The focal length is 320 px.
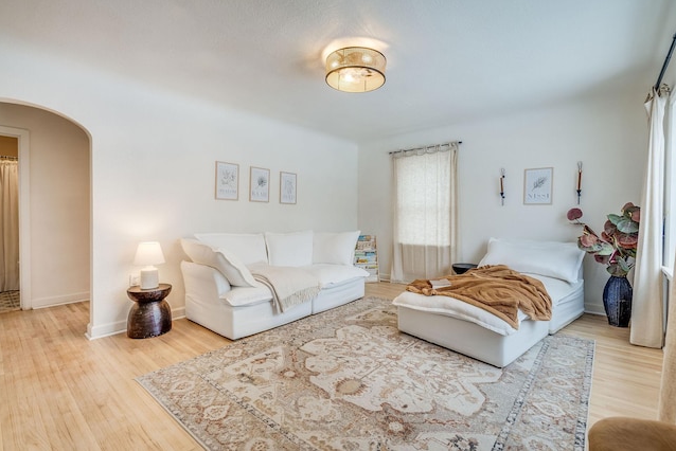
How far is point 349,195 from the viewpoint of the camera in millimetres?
5788

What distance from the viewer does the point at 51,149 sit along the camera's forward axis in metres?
3.91

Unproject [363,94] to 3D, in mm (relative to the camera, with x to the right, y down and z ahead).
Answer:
(290, -1460, 3519)

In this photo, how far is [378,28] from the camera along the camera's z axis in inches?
86.8

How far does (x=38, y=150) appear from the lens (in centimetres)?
381

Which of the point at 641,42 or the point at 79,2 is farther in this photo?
the point at 641,42

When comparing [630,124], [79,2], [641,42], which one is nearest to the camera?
[79,2]

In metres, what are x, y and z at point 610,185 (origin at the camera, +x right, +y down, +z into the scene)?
(3.08, -0.45, 3.56)

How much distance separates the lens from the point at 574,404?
1874 millimetres

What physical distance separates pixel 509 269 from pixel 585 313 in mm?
1309

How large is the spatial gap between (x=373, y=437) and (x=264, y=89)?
318cm

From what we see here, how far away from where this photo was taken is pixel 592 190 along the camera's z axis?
144 inches

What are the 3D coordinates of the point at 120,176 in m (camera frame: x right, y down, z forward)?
(-2.13, -0.48, 3.10)

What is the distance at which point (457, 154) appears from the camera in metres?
4.63

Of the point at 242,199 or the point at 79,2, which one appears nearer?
the point at 79,2

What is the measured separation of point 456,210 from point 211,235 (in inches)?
132

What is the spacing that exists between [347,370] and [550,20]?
9.18 feet

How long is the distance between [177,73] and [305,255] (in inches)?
99.7

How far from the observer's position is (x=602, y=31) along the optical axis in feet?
7.39

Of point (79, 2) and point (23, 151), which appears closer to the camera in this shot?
point (79, 2)

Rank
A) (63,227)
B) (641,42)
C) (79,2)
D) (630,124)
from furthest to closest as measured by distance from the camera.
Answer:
(63,227) → (630,124) → (641,42) → (79,2)

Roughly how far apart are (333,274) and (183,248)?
1666mm

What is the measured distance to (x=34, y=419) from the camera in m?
1.74
